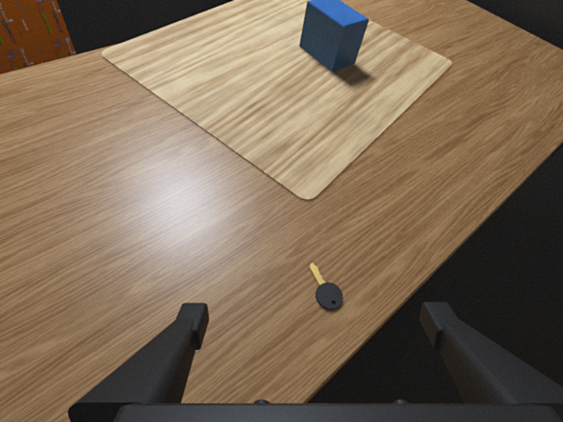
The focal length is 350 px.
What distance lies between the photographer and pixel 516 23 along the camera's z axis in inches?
30.30

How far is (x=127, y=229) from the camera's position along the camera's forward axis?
13.11 inches

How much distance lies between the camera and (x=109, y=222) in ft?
1.098

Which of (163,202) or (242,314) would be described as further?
(163,202)

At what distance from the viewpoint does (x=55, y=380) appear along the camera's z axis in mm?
254

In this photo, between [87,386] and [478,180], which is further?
[478,180]

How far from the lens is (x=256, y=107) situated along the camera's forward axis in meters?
0.461

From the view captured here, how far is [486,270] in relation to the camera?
128.8cm

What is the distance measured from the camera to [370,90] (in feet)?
1.701

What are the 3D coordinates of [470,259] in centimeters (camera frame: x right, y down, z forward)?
(70.7, 18.3, 130.5)

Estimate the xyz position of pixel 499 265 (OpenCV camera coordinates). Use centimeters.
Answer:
(81.7, 20.4, 130.8)

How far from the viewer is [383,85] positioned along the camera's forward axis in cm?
53.0

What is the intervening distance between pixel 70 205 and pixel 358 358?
3.078 feet

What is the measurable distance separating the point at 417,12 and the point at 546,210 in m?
1.255

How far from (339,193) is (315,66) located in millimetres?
249

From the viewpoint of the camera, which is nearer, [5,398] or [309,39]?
[5,398]

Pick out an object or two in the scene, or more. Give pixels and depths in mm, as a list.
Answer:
- block (332,33): 497 mm
- key (326,291): 319 mm

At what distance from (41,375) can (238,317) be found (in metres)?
0.148
